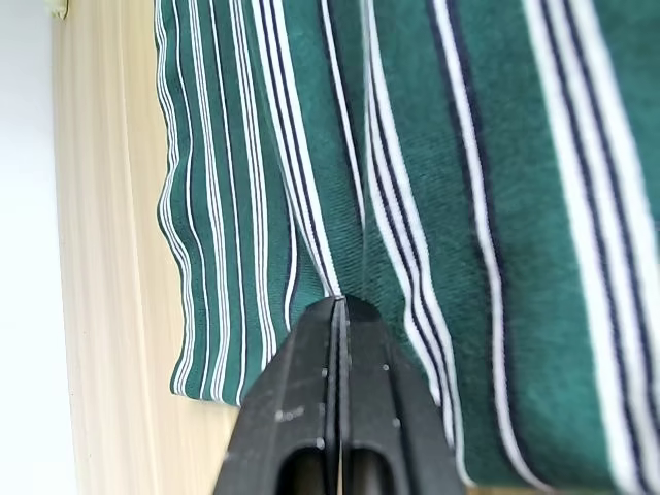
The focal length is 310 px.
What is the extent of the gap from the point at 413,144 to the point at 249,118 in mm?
80

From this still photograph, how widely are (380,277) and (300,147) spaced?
0.05 meters

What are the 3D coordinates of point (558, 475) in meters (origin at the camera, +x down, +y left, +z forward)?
(0.042, -0.046, 0.063)

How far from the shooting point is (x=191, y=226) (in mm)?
179

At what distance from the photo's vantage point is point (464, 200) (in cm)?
7.1

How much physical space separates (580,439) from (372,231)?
0.06 metres

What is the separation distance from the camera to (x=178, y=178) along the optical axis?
7.12 inches

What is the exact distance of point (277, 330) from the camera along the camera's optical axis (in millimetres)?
124

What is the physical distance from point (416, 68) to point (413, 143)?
1.6cm

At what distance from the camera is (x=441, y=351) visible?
7.8cm

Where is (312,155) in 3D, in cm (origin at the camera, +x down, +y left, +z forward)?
(-3.7, 0.7, 10.2)

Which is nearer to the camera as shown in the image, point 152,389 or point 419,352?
point 419,352

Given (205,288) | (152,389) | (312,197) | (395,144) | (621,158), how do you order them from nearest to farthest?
(621,158) → (395,144) → (312,197) → (205,288) → (152,389)

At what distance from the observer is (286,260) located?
118 mm

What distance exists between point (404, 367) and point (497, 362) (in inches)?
0.84

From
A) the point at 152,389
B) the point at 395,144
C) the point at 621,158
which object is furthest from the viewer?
the point at 152,389

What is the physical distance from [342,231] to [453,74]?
0.05m

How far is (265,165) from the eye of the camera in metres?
0.12

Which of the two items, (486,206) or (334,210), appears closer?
(486,206)

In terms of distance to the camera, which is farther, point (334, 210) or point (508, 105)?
point (334, 210)

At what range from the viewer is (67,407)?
1.743 feet

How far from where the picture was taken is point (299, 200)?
0.11 m

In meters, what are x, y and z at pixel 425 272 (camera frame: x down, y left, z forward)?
(0.001, -0.023, 0.079)
